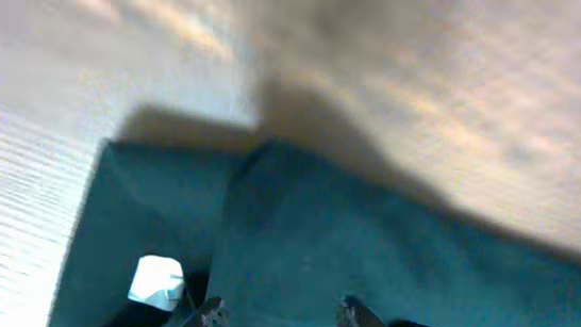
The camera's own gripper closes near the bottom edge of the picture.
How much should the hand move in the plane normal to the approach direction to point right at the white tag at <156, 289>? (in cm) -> 7 centimetres left, 6 centimetres down
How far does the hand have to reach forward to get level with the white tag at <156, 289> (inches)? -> 3 inches
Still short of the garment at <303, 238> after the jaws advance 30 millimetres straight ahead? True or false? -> true
